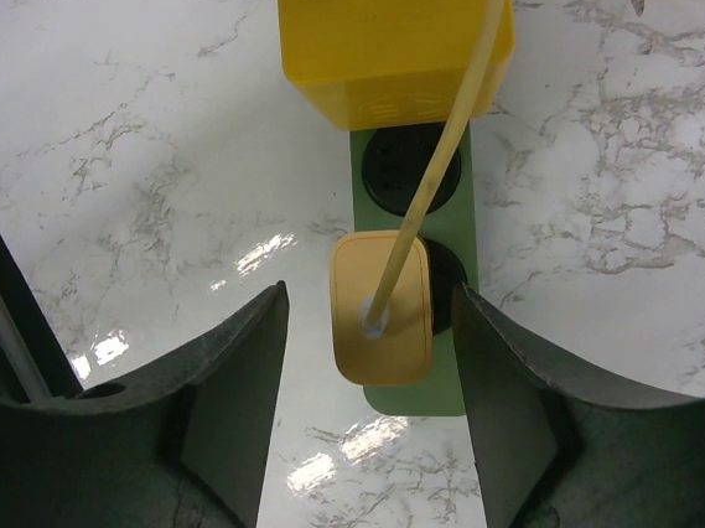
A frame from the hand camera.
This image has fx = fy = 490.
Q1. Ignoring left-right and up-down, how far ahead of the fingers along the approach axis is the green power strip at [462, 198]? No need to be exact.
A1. 4 cm in the pointing direction.

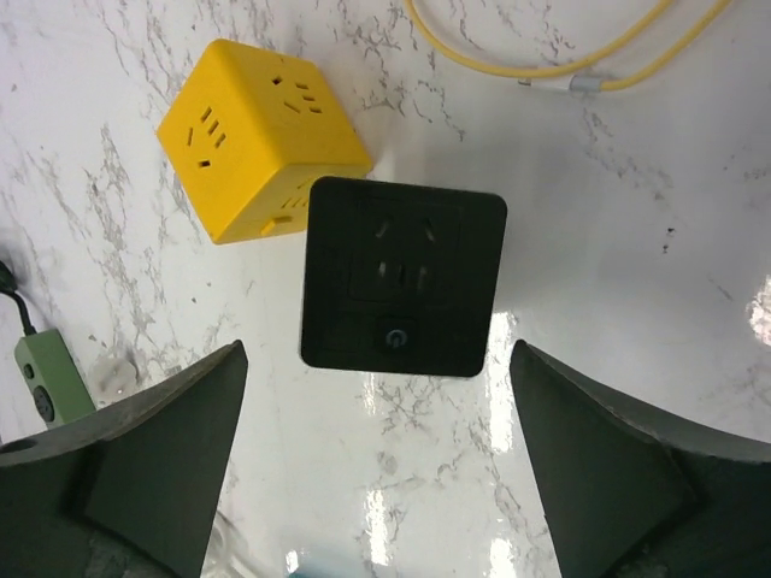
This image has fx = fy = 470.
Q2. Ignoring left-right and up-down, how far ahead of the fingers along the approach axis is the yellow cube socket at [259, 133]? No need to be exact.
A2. 7 cm in the pointing direction.

